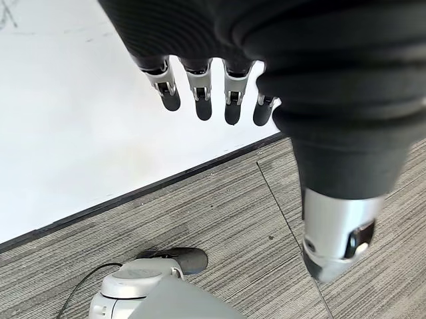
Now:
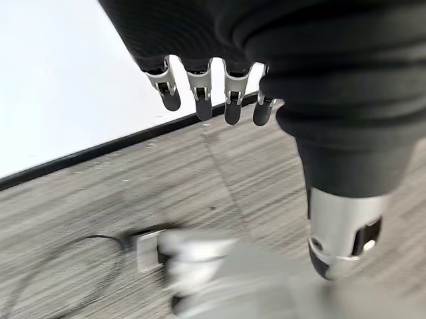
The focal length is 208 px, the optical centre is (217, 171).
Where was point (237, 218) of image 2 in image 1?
[294, 247]
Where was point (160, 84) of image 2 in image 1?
on the gripper
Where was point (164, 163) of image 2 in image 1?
[223, 192]
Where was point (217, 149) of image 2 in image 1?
[272, 177]
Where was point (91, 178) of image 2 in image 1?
[156, 210]
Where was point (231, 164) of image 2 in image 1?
[285, 192]
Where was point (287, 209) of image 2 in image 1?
hidden
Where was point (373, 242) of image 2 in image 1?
on the gripper
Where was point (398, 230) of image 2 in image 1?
out of view
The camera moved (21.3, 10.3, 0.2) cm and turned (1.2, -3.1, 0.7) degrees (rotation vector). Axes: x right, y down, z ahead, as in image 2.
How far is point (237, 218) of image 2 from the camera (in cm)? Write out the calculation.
Match in image 1: (294, 247)
Lens distortion: small
Without the rotation = (294, 247) rotated by (-1.2, 3.1, -0.7) degrees = (309, 253)
Disparity in x = 309 - 237 = 72 px
Pixels from centre = 309 - 217 = 92 px
Depth = (focal length * move right - pixels from centre * move ahead) / disparity = (208 * 21.3 - 92 * 0.2) / 72 = (4430.4 - 18.4) / 72 = 4412 / 72 = 61.3 cm
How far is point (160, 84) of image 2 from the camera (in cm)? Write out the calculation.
Match in image 1: it moves with the camera, so can't triangulate
Depth by eye: about 13.4 cm
